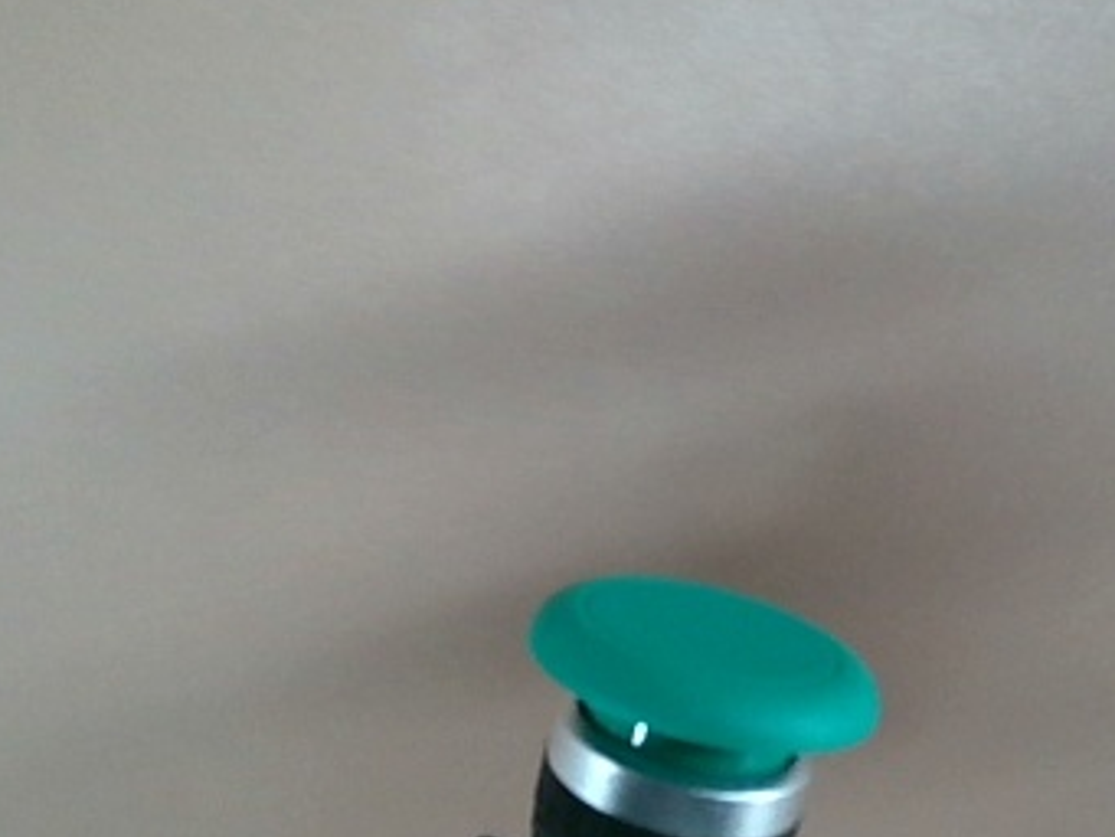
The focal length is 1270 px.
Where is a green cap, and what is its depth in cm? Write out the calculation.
Position in the image: (704, 681)
Edges: (530, 634), (865, 735)
Size in the image = sqrt((865 - 530)**2 + (735 - 634)**2) = 350 px
True size ~ 3.9 cm
Depth = focal length * true size / size in the image = 1270 * 3.9 / 350 = 14.2 cm
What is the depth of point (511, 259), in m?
0.293
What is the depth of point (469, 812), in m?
0.329
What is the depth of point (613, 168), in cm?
28.7
